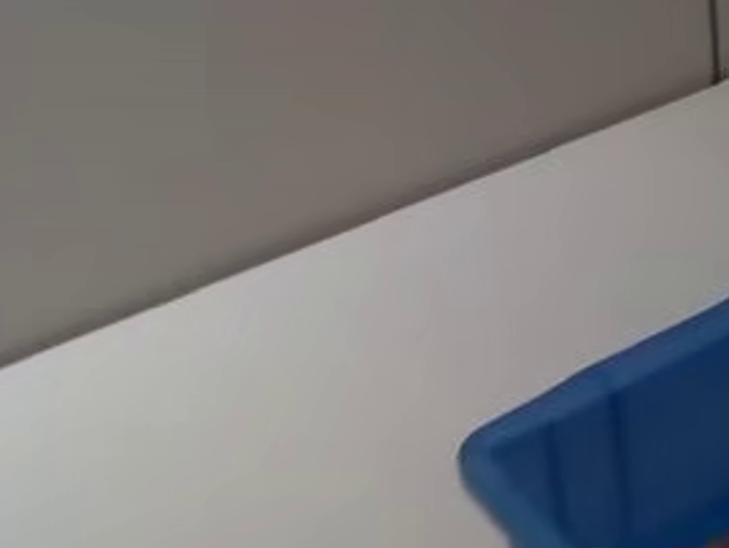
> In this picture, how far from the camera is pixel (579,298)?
Pixel (579,298) sits about 47.5 cm away.
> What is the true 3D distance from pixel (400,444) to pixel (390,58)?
Just about 21.5 cm.
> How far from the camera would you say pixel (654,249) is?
I'd say 49.7 cm.
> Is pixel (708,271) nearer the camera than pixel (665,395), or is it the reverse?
Pretty sure it's pixel (665,395).
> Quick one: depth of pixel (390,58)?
It's about 54.3 cm away.
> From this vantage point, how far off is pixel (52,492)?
43.7 cm.
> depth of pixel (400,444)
Somewhere near 42.0 cm.
